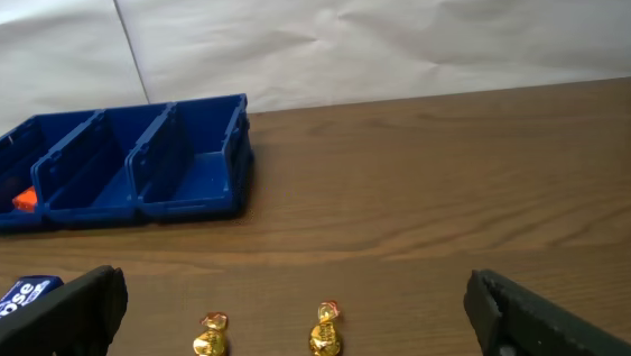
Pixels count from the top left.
Operator: The gold candy located at <325, 339> on the left side of the tool?
Robot: No.
Operator: The blue rectangular mint pack on the left side of the tool?
Robot: Yes.
Operator: How much approach distance remains between the fingertips and the blue rectangular mint pack in cm? Reply in plain English.
Robot: 14.0 cm or so.
Operator: vertical distance from gripper axis to the blue rectangular mint pack (tool frame) in cm? Reply in plain English.
Robot: Looks like 16.6 cm down.
Operator: How far forward along the gripper's pointing direction does the gold candy located at <325, 339> sit relative to the gripper's fingertips in cm? Reply in plain English.
Robot: 8.9 cm.
Operator: Looking through the gripper camera, what's the vertical distance between the gripper's aim line and the gold candy located at <325, 339> in cm? Reply in plain English.
Robot: About 15.5 cm down.
